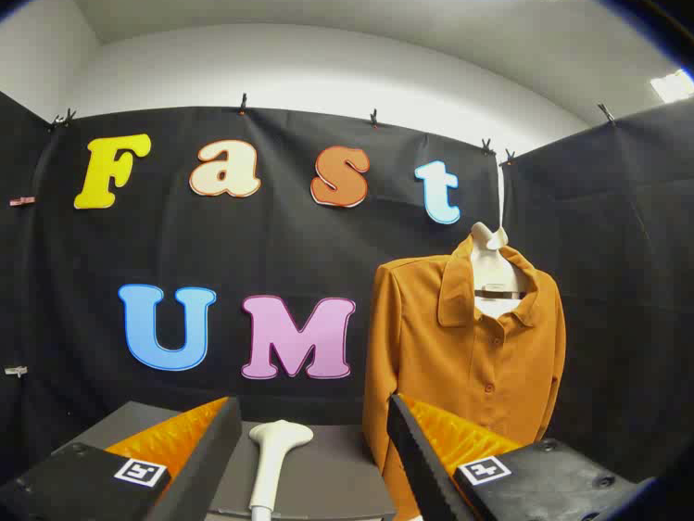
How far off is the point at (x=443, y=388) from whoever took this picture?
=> 43.1 cm
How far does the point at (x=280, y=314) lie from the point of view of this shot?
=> 90.9 cm
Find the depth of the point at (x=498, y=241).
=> 50.3 cm
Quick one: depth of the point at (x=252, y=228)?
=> 90.8 cm
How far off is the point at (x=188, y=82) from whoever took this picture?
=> 89.0 cm
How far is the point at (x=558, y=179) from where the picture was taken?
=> 95.8 cm
